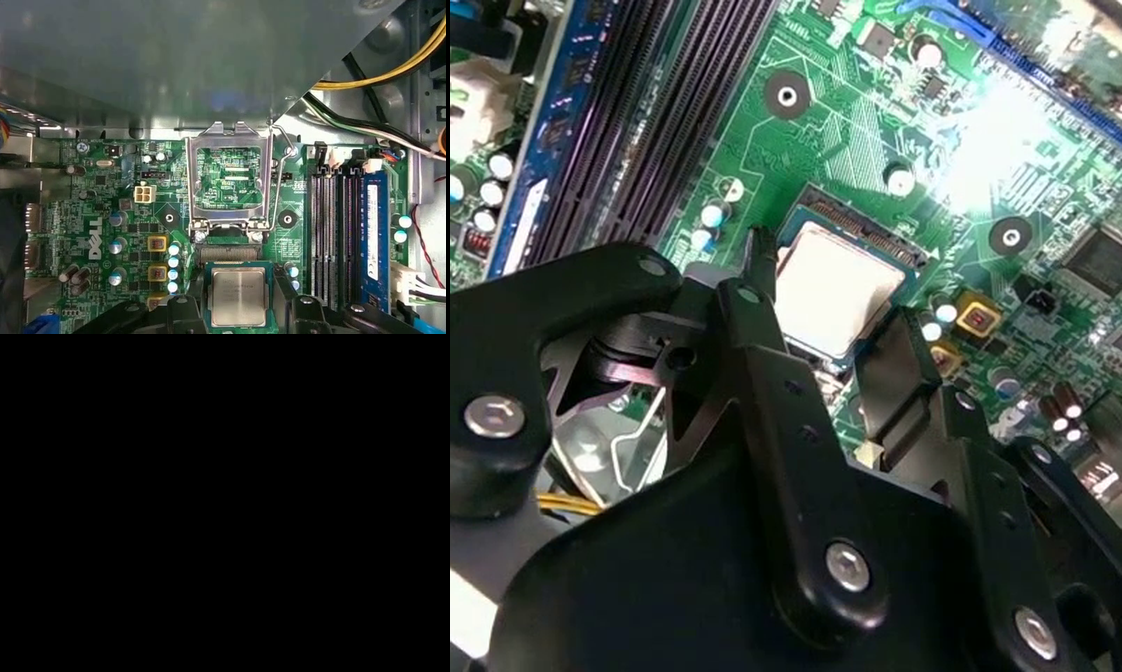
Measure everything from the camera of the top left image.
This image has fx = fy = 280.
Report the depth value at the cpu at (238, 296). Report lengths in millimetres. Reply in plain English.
The z-distance from the camera to the cpu at (238, 296) is 151 mm.
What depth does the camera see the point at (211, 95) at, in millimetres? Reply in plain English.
The camera's distance to the point at (211, 95) comes out to 109 mm.
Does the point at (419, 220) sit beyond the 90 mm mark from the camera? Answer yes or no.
Yes.
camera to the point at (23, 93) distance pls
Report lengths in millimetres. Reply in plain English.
The point at (23, 93) lies at roughly 110 mm from the camera.
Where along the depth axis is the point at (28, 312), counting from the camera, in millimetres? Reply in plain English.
The point at (28, 312) sits 140 mm from the camera.
